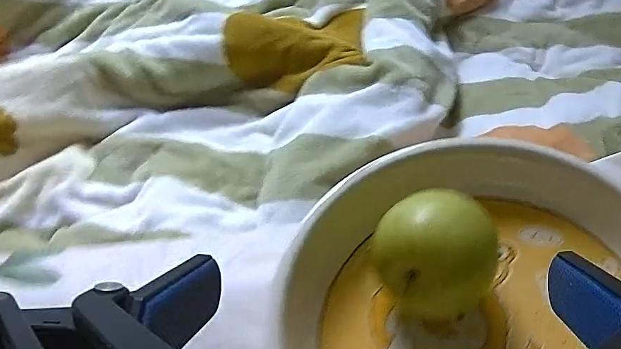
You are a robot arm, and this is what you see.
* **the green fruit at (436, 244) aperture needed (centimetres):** 5.1
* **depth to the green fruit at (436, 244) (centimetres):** 20.2
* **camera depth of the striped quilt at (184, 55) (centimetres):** 57.1
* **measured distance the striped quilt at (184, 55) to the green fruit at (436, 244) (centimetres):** 46.5
